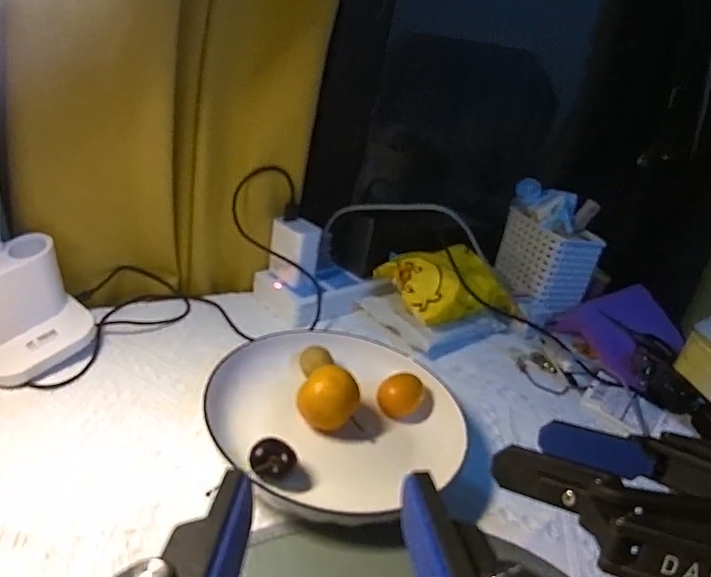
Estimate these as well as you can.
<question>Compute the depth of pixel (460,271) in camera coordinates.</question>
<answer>47.3 cm.</answer>
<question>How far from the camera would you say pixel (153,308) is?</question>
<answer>41.0 cm.</answer>
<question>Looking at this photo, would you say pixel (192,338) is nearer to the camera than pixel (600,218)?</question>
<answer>Yep.</answer>
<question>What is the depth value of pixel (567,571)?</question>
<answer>23.8 cm.</answer>
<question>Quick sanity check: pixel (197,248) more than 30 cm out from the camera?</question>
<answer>Yep.</answer>
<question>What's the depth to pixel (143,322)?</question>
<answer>37.2 cm.</answer>
